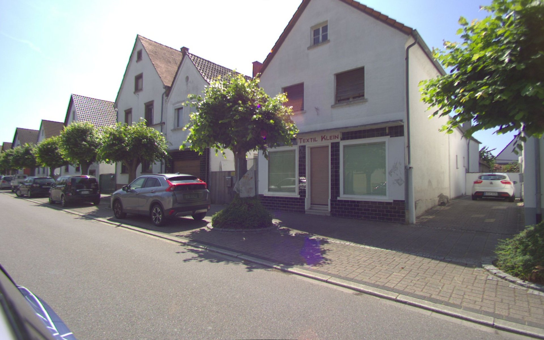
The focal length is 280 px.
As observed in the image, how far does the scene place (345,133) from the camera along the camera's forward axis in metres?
10.3

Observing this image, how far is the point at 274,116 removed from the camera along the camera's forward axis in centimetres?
756

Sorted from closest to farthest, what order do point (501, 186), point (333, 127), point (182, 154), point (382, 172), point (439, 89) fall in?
point (439, 89)
point (382, 172)
point (333, 127)
point (501, 186)
point (182, 154)

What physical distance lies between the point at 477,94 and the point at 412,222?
464 centimetres

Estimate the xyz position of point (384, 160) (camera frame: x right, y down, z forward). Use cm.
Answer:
(390, -27, 945)

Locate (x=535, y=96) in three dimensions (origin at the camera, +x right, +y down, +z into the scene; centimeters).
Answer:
(414, -109, 437)

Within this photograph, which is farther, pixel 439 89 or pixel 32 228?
pixel 32 228

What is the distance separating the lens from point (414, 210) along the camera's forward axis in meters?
8.72

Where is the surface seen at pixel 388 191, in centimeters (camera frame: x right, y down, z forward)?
(396, 73, 931)

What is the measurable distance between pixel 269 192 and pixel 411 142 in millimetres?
5944

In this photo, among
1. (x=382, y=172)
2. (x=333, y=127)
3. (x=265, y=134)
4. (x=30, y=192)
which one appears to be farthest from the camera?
(x=30, y=192)

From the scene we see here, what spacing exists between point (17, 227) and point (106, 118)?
27.1m

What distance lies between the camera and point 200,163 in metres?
16.1

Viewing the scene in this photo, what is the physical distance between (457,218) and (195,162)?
42.5ft

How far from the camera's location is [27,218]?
35.9 ft

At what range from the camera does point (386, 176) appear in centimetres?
941

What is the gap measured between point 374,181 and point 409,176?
1.17 meters

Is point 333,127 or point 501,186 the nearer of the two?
point 333,127

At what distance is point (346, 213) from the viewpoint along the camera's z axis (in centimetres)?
1014

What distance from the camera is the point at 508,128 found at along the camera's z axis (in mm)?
4896

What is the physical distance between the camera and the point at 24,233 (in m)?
7.70

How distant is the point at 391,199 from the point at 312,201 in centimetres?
314

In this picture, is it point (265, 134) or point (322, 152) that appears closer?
point (265, 134)
